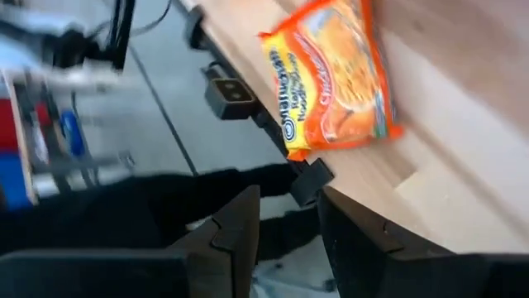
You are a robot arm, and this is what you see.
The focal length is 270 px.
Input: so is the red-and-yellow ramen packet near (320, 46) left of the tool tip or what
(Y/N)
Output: N
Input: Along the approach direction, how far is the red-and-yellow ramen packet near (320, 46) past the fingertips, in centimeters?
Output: 13.7 cm
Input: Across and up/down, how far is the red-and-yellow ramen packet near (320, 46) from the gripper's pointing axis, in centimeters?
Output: right 3.5 cm / up 5.8 cm
